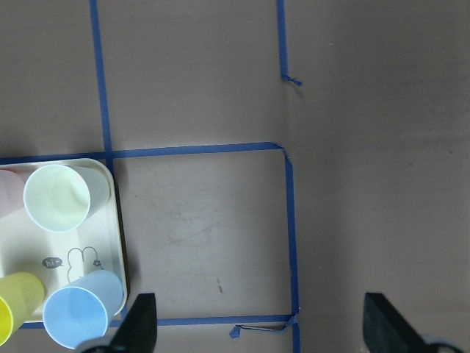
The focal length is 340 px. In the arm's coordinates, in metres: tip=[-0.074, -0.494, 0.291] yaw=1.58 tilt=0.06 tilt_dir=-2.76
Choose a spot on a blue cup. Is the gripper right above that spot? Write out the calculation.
Blue cup: pixel (78, 312)
Going straight down, the gripper lands at: (253, 207)
Gap right in the picture ≈ -0.234 m
Gap up in the picture ≈ -0.133 m
Picture right, in the arm's axes = (cos(yaw), sin(yaw)) = (cos(1.58), sin(1.58)) = (-0.009, 1.000)
Picture up, in the arm's axes = (-sin(yaw), cos(yaw)) = (-1.000, -0.009)
Move = gap right × picture right + gap up × picture up = -0.234 × (-0.009, 1.000) + (-0.133) × (-1.000, -0.009) = (0.135, -0.233) m
Goal = tip + move = (-0.074, -0.494) + (0.135, -0.233) = (0.061, -0.727) m
Distance to move = √(0.135² + (-0.233)²) = 0.269 m
Lined up (within 0.02 m)? 0.269 ≥ 0.02, so no
